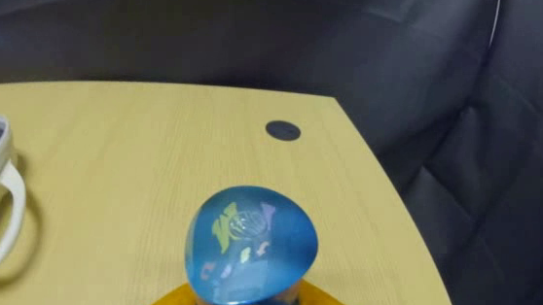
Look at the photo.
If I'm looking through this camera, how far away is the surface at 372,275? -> roughly 0.301 m
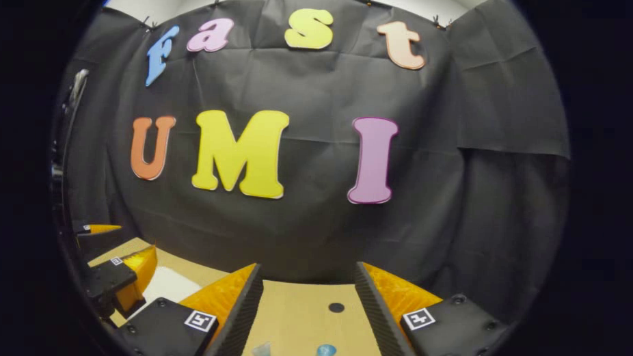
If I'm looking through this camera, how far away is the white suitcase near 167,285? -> roughly 0.578 m
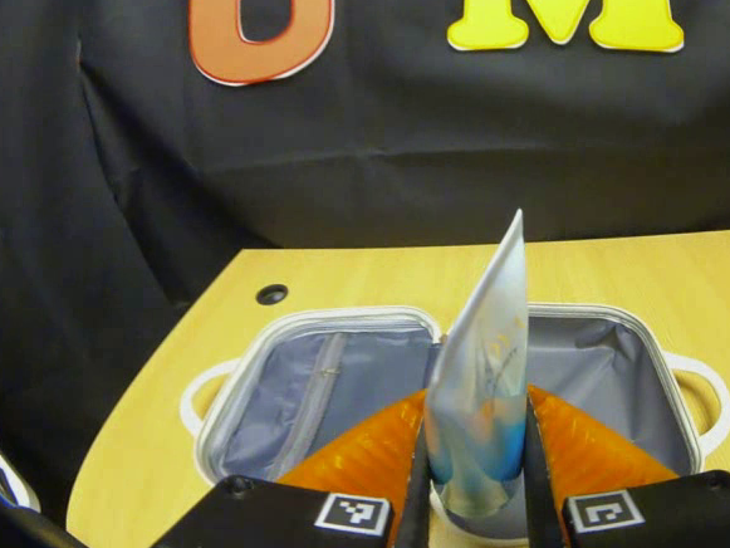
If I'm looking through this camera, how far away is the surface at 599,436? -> roughly 0.095 m
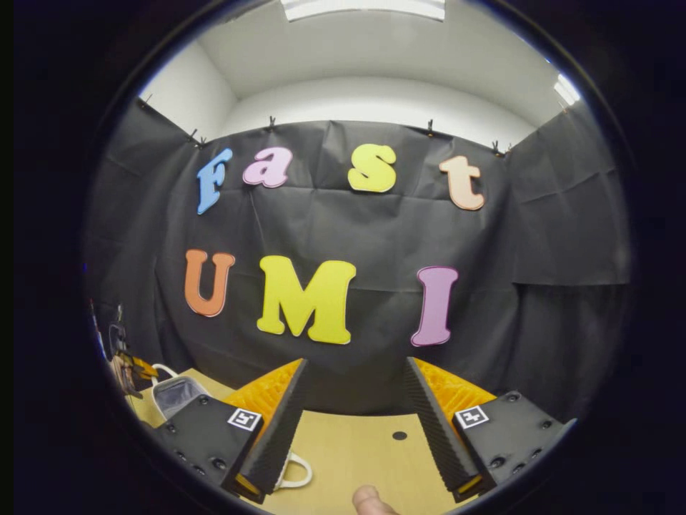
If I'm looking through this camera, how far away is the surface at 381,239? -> roughly 0.804 m
